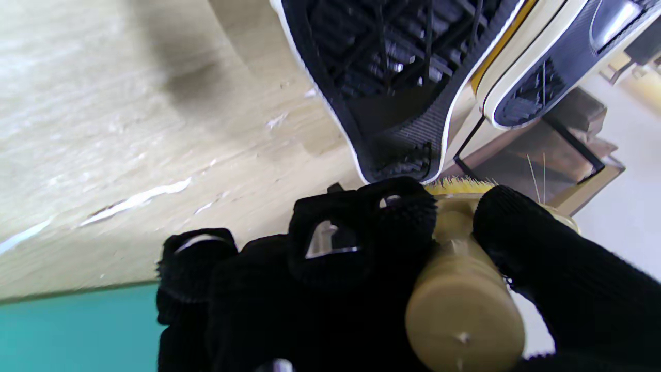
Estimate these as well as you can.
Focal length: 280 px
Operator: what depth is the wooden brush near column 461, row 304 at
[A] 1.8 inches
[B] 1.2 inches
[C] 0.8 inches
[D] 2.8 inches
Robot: D
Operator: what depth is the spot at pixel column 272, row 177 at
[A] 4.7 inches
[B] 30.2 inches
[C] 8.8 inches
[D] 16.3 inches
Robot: C
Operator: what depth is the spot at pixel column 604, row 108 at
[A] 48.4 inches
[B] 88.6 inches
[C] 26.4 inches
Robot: C
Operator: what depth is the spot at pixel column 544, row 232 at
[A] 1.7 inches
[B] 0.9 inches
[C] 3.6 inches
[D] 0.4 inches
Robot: C
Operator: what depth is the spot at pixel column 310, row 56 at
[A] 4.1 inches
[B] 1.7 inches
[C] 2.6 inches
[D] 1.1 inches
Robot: A
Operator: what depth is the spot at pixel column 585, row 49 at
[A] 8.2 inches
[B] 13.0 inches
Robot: A
